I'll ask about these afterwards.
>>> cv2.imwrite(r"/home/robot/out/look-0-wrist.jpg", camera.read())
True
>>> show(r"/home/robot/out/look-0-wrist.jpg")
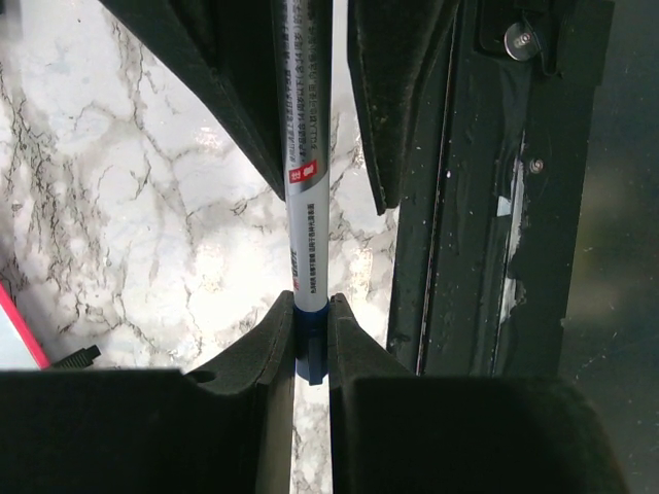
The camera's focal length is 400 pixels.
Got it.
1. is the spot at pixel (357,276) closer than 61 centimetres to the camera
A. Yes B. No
A. Yes
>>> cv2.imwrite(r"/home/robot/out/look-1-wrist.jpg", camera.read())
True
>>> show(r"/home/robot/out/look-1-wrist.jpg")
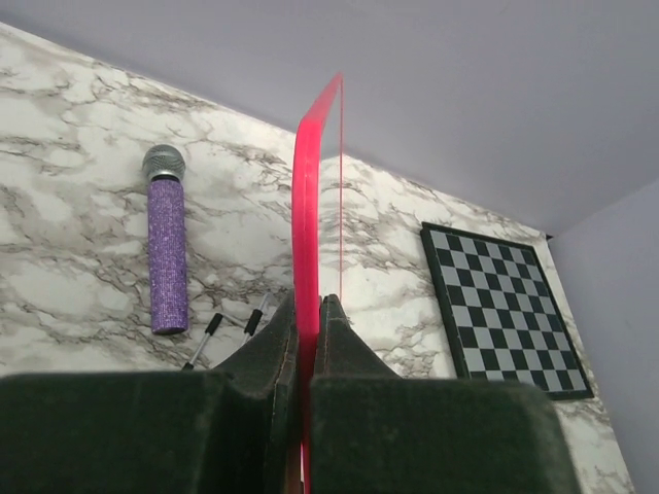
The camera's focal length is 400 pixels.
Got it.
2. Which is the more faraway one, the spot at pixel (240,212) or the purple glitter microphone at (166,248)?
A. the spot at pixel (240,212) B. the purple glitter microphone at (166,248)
A. the spot at pixel (240,212)
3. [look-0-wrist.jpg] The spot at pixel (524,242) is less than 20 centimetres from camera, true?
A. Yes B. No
B. No
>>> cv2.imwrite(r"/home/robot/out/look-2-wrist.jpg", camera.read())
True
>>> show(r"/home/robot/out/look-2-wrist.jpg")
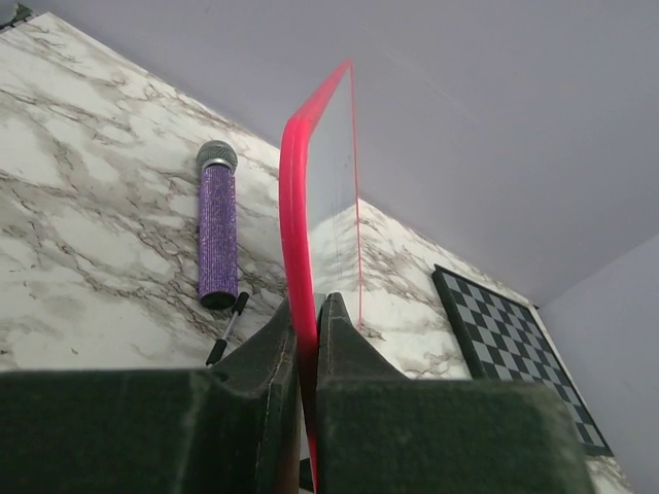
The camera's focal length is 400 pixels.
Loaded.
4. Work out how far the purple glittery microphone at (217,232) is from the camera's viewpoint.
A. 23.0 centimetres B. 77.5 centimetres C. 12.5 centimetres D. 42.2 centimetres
D. 42.2 centimetres
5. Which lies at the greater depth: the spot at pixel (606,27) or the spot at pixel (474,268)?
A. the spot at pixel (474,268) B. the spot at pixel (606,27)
A. the spot at pixel (474,268)
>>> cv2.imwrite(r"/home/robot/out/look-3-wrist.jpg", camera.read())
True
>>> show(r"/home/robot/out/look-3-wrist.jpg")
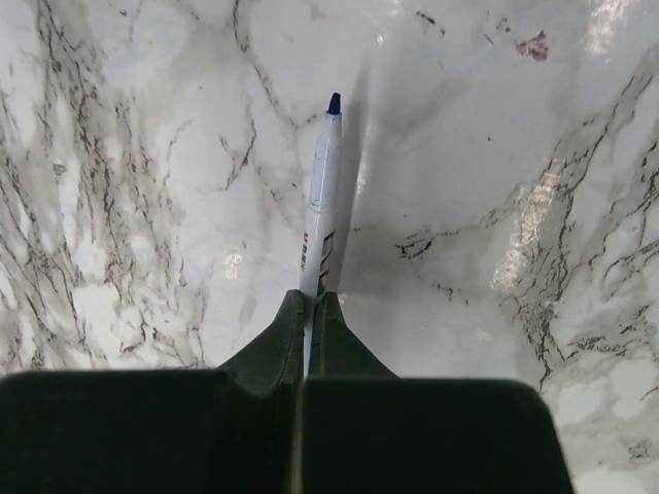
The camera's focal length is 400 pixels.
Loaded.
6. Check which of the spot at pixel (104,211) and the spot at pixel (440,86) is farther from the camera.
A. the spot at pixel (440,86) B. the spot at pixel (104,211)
B. the spot at pixel (104,211)
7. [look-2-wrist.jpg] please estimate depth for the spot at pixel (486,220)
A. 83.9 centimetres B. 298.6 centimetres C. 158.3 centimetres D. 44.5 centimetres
A. 83.9 centimetres
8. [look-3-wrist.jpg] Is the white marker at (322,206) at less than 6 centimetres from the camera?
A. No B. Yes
A. No
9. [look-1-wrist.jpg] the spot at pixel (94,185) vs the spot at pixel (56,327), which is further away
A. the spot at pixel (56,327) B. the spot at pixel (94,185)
B. the spot at pixel (94,185)
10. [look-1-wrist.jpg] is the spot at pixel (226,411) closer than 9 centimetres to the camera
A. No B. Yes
B. Yes
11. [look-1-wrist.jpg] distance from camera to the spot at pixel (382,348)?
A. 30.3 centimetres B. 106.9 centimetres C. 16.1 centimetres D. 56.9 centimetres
D. 56.9 centimetres
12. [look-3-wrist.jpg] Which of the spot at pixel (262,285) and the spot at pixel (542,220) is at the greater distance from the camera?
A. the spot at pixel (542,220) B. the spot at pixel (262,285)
B. the spot at pixel (262,285)
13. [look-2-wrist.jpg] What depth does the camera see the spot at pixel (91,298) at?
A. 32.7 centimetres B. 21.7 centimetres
A. 32.7 centimetres
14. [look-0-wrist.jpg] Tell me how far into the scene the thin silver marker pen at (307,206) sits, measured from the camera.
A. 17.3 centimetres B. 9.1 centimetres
B. 9.1 centimetres
